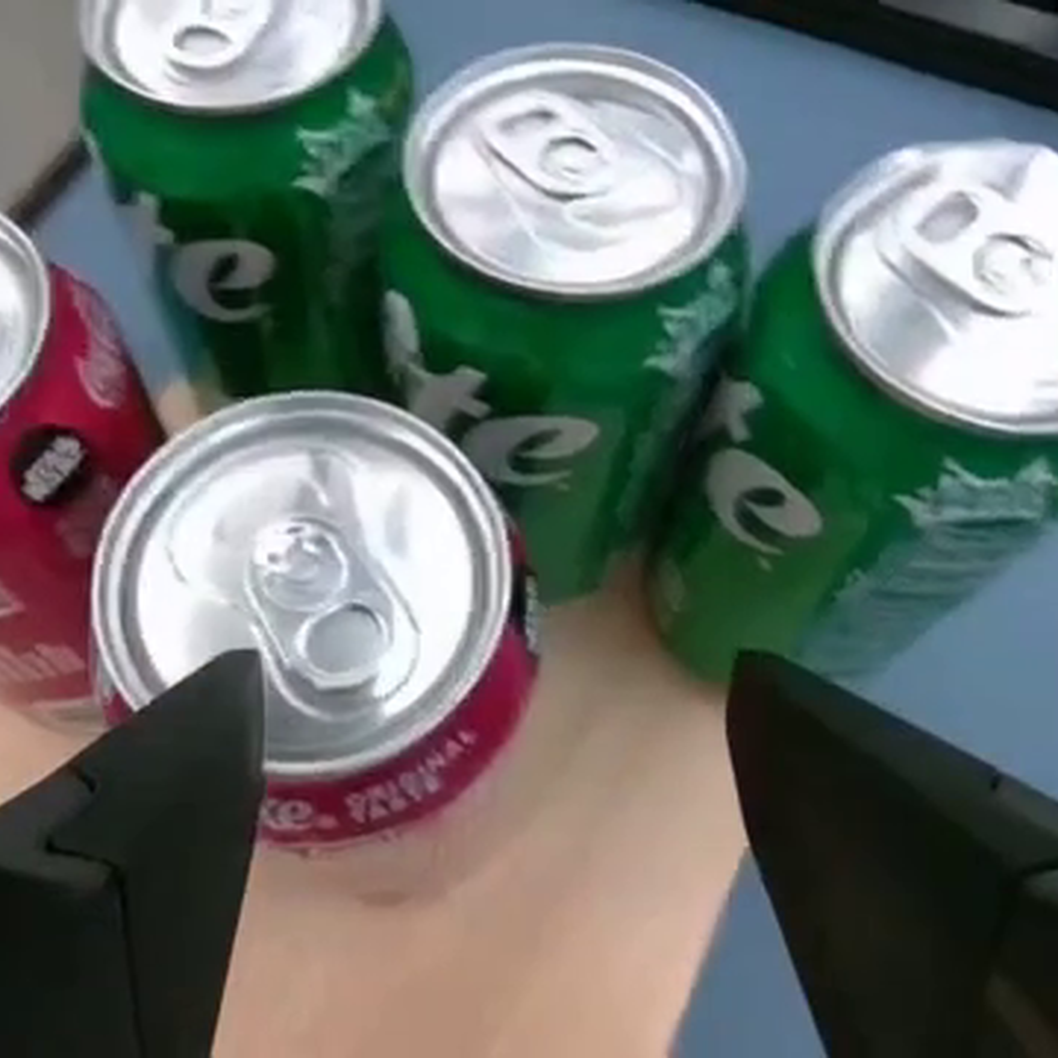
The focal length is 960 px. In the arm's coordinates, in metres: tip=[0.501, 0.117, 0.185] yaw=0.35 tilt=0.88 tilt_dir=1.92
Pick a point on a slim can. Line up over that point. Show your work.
Slim can: pixel (307, 542)
Where the gripper would land: (504, 734)
Offset right in the image ≈ -0.025 m
Offset up in the image ≈ 0.022 m
Image right, in the arm's axes = (cos(yaw), sin(yaw)) = (cos(0.35), sin(0.35)) = (0.939, 0.343)
Image up, in the arm's axes = (-sin(yaw), cos(yaw)) = (-0.343, 0.939)
Move = offset right × image right + offset up × image up = -0.025 × (0.939, 0.343) + 0.022 × (-0.343, 0.939) = (-0.031, 0.012) m
Target = tip + move = (0.501, 0.117) + (-0.031, 0.012) = (0.470, 0.129) m
Length of the move = √((-0.031)² + 0.012²) = 0.033 m
Already lined up (within 0.02 m)? 0.033 ≥ 0.02, so no
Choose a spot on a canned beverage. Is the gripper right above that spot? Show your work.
Canned beverage: pixel (968, 333)
Where the gripper would land: (504, 734)
Offset right in the image ≈ 0.068 m
Offset up in the image ≈ 0.054 m
Image right, in the arm's axes = (cos(yaw), sin(yaw)) = (cos(0.35), sin(0.35)) = (0.939, 0.343)
Image up, in the arm's axes = (-sin(yaw), cos(yaw)) = (-0.343, 0.939)
Move = offset right × image right + offset up × image up = 0.068 × (0.939, 0.343) + 0.054 × (-0.343, 0.939) = (0.045, 0.074) m
Target = tip + move = (0.501, 0.117) + (0.045, 0.074) = (0.546, 0.191) m
Length of the move = √(0.045² + 0.074²) = 0.087 m
Lined up (within 0.02 m)? 0.087 ≥ 0.02, so no
